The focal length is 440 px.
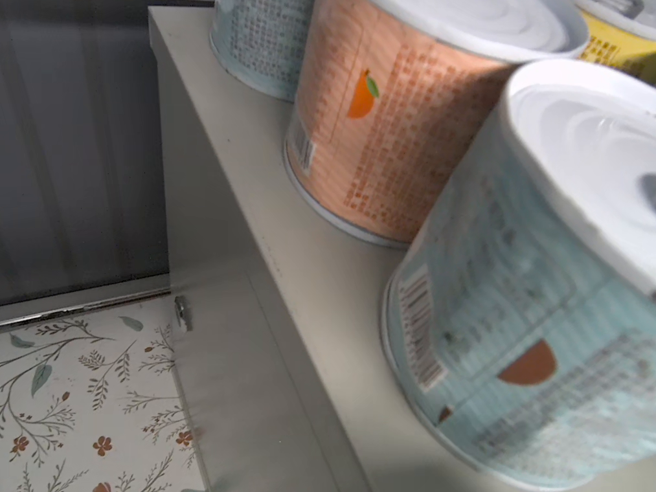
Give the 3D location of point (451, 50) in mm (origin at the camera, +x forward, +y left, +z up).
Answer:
(103, -28, 41)

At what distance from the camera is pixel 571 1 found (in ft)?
0.494

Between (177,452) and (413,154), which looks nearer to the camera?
(413,154)

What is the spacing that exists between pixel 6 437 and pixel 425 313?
0.446 meters

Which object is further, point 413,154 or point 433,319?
point 413,154

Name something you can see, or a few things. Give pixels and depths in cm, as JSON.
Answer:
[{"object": "orange can", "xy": [402, 98], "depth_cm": 11.3}]

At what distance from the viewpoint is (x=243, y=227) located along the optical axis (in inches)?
5.59

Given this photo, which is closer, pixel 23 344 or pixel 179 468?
pixel 179 468

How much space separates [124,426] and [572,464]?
0.422 m

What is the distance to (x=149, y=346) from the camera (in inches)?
18.41

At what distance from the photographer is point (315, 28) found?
0.425 feet

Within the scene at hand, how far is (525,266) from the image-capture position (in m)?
0.077

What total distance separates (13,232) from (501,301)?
48.4 centimetres

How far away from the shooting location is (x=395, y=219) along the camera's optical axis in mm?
138

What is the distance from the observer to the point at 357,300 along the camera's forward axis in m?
0.129

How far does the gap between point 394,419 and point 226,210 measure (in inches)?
3.51

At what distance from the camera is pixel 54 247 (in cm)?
45.5

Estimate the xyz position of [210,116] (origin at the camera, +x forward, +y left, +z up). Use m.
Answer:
(0.167, 0.045, 0.045)
